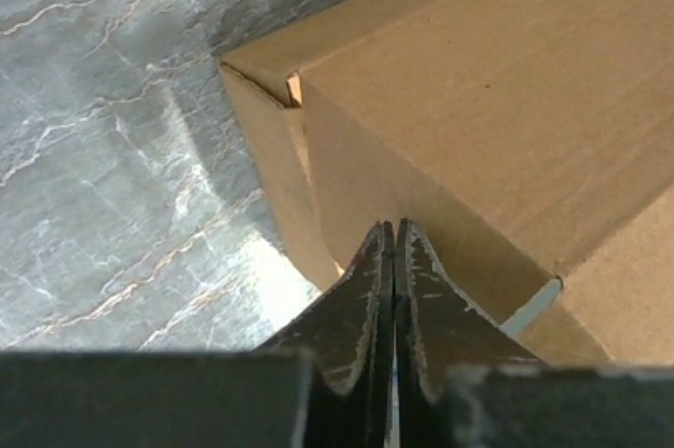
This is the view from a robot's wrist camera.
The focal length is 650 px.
On which side, left or right, of the fingers is the box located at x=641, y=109?
Answer: Right.
Measured only along the gripper's pointing direction, how far away from the fingertips is the box?
Answer: ~2.4cm.
